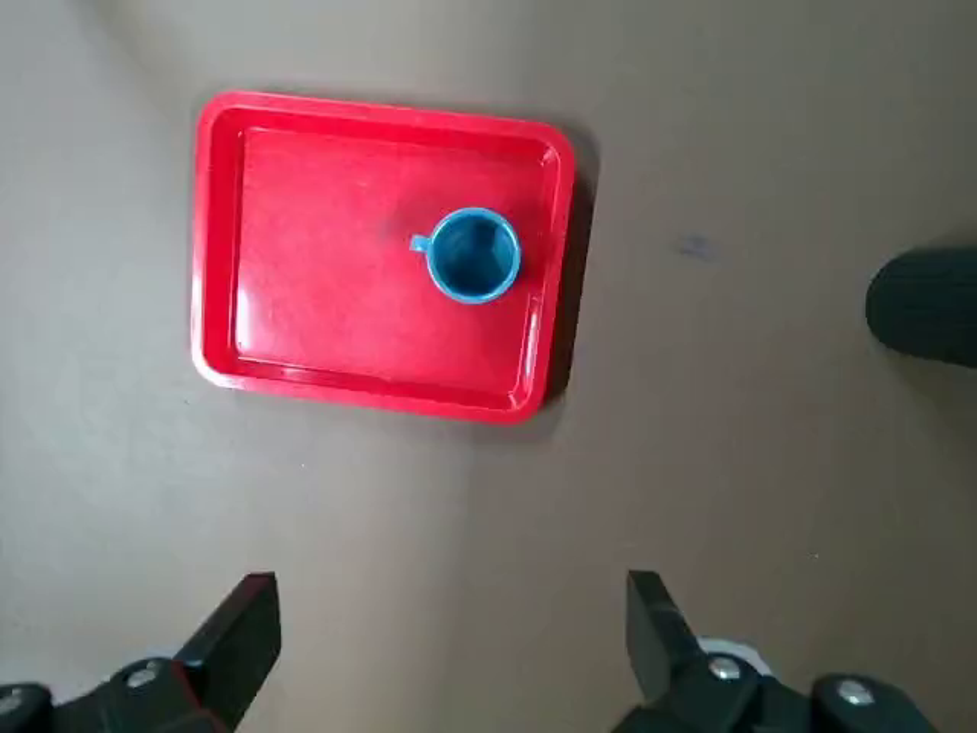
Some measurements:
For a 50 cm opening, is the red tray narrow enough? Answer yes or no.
yes
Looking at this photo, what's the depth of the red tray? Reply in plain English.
The camera depth at the red tray is 56.5 cm.
